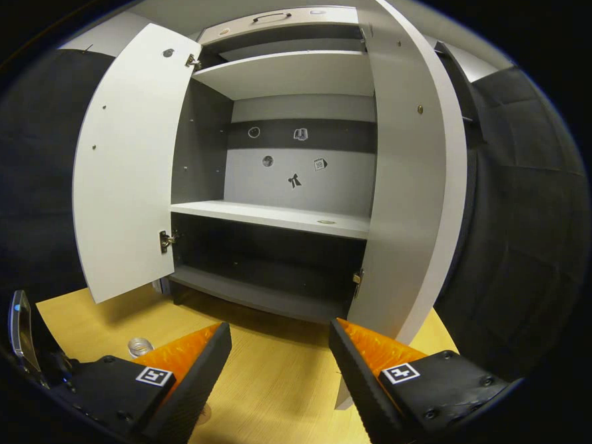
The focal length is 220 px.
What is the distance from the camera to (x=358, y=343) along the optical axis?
105 millimetres

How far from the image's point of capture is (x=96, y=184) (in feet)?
0.824

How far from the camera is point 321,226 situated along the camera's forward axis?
1.244 ft

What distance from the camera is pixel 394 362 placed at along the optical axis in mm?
76

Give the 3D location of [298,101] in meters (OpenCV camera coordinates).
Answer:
(0.018, -0.425, 0.564)

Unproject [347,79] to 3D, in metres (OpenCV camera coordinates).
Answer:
(0.149, -0.433, 0.437)

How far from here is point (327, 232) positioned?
0.378 metres

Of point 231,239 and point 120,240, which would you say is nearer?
point 120,240

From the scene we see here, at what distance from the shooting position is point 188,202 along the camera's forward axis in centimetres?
51.8

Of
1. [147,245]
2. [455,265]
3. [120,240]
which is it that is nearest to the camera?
[120,240]

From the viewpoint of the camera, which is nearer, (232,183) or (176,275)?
(176,275)

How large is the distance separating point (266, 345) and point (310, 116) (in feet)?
2.345

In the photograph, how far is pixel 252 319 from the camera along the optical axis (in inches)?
20.23

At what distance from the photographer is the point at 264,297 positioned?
18.83 inches

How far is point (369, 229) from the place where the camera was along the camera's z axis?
1.146 ft

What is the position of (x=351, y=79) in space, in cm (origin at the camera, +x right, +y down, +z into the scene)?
(16.1, -43.2, 43.3)

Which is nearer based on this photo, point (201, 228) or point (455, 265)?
point (201, 228)

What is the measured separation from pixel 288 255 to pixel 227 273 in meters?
0.210

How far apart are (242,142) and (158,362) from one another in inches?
26.56

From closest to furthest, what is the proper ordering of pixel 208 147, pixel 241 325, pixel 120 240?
pixel 120 240 → pixel 241 325 → pixel 208 147

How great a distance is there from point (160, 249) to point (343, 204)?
0.504 m

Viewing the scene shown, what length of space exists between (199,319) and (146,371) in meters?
0.511

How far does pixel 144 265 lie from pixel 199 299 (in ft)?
0.809
